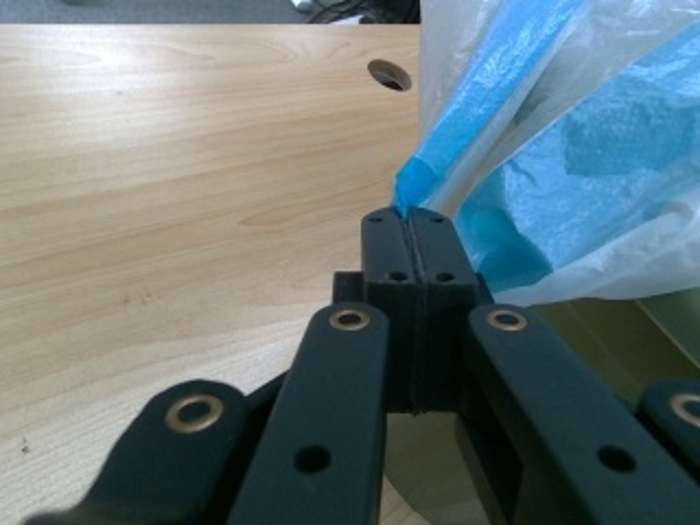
<question>Could you check which is nearer to the camera, the bag located at (x=425, y=187) or point (x=27, y=285)?</question>
<answer>The bag located at (x=425, y=187)</answer>
<question>Find the difference in distance from the camera, point (x=386, y=42) versus point (x=685, y=405).</question>
<answer>~0.456 meters</answer>
<question>How far away from the viewer does point (x=335, y=346) sit?</question>
<answer>~0.069 meters</answer>
